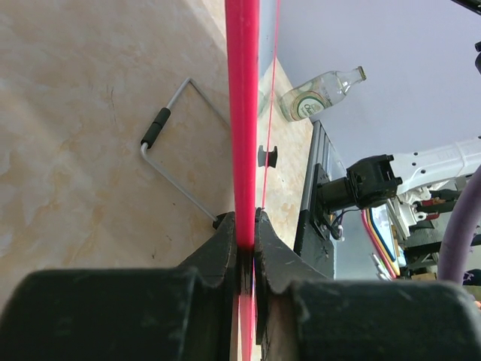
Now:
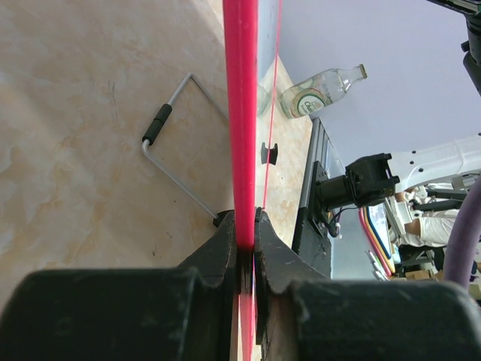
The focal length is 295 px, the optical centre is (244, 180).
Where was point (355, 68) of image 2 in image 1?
[353, 70]
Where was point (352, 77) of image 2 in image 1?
[351, 79]
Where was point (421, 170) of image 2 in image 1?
[423, 171]
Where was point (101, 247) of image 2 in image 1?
[100, 250]
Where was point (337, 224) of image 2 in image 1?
[340, 226]
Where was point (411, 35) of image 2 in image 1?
[409, 37]
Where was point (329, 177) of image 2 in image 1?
[330, 179]
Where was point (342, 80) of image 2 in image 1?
[341, 83]
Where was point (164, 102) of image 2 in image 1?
[163, 106]
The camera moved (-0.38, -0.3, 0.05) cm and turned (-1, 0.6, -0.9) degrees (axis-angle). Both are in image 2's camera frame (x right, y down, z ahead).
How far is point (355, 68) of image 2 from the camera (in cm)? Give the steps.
In image 1: (353, 70)
Lens distortion: small
With the camera's turn undone = (353, 70) rotated by (1, -0.6, 0.9) degrees = (352, 66)
Parallax in x = 352 - 355 = -3 px, too small to triangulate
Depth ≈ 55.0 cm
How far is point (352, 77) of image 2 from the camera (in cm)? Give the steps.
In image 1: (351, 79)
Lens distortion: small
With the camera's turn undone = (351, 79) rotated by (1, -0.6, 0.9) degrees = (350, 75)
Parallax in x = 350 - 352 = -2 px, too small to triangulate
Depth ≈ 55.0 cm
